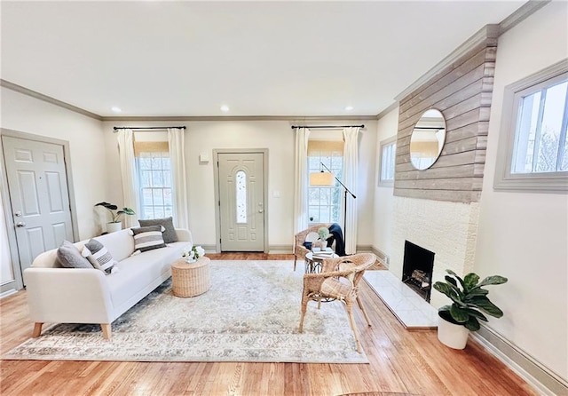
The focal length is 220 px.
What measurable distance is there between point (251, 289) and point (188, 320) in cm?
87

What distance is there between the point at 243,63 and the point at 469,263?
3.04 m

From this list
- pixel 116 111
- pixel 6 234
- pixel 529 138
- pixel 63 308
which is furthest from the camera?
pixel 116 111

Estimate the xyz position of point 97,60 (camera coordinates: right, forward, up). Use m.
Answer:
(-1.96, 2.29, 1.44)

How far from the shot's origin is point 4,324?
2277mm

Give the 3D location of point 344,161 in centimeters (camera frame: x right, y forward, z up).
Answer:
(118, 425, 72)

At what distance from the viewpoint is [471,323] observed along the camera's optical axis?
6.02 ft

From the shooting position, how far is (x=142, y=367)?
176 centimetres

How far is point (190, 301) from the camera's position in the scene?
268cm

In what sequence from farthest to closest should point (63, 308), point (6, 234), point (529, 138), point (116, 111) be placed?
point (116, 111) → point (6, 234) → point (63, 308) → point (529, 138)

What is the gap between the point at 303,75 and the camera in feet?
8.67

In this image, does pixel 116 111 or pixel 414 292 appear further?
pixel 116 111

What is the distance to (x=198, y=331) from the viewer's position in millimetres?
2150

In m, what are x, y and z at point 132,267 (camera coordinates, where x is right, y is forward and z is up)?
(-1.78, 2.58, -0.82)

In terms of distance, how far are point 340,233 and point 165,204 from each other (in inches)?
142

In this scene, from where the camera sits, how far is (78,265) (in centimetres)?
211

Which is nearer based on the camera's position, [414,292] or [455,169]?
[455,169]

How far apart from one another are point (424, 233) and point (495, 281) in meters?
1.02

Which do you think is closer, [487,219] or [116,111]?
[487,219]

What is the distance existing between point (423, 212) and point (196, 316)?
2928 mm

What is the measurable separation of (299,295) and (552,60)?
3054 millimetres

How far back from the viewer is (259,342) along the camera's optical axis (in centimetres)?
200

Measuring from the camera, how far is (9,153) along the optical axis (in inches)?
113
